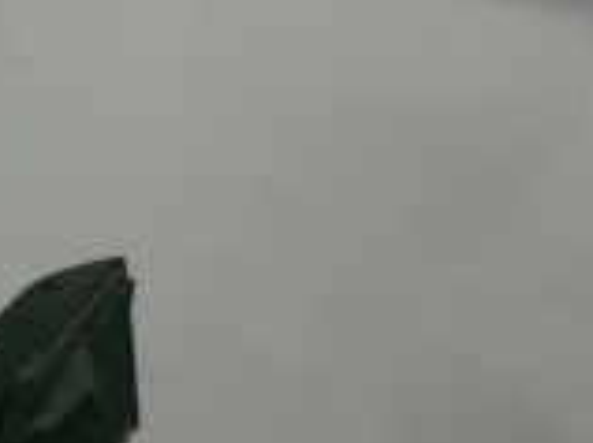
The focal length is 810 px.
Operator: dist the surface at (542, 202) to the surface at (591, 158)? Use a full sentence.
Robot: The distance of the surface at (542, 202) from the surface at (591, 158) is about 1.7 cm.
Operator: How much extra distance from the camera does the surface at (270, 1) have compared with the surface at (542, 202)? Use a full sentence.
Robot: Compared with the surface at (542, 202), the surface at (270, 1) is farther from the lens by 5.0 cm.
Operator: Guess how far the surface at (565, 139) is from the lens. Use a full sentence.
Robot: Seen from the camera, the surface at (565, 139) lies at a depth of 18.4 cm.
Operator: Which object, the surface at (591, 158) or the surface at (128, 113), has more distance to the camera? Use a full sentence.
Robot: Of the surface at (591, 158) and the surface at (128, 113), the camera is farther from the surface at (128, 113).
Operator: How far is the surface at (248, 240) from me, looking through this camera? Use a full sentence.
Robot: The surface at (248, 240) has a depth from the camera of 18.1 cm.
